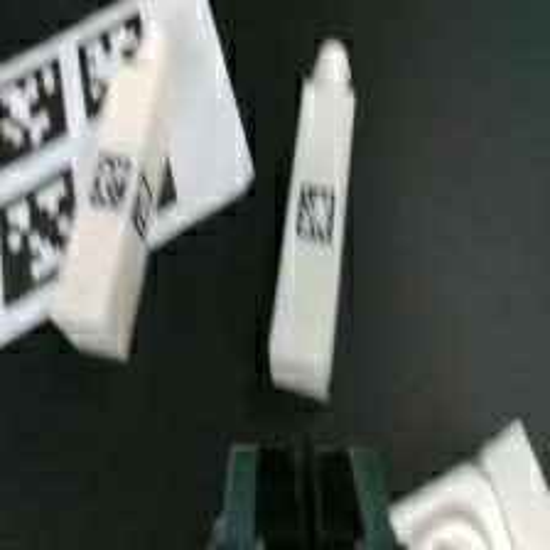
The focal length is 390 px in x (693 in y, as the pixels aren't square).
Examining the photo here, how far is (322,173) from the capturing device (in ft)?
0.71

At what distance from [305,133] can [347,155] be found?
0.03 meters

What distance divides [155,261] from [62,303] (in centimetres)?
5.3

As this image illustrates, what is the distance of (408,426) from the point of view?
8.27 inches

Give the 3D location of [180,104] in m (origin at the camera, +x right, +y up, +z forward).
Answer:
(-0.069, 0.066, 0.273)

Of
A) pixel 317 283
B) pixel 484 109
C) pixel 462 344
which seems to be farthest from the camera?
pixel 484 109

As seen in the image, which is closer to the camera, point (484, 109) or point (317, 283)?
point (317, 283)

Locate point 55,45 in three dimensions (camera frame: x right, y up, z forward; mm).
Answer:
(-168, 96, 293)

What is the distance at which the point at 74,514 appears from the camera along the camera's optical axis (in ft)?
0.68

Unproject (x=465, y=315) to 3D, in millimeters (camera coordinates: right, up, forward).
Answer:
(108, -15, 225)

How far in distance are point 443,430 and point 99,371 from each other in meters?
0.19

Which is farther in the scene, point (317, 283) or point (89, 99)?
point (89, 99)

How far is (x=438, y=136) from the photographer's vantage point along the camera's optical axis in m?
0.26

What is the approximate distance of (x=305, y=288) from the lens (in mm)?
199

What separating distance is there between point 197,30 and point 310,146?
0.12 meters

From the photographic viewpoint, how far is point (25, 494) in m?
0.21

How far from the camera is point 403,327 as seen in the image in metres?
0.22

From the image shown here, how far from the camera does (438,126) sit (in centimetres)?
25.9

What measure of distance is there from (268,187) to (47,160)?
0.15 meters

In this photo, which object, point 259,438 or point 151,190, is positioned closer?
point 259,438

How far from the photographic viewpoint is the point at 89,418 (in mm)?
218

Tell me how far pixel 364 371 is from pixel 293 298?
0.169 feet

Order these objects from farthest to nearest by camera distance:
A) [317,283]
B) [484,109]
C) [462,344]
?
1. [484,109]
2. [462,344]
3. [317,283]
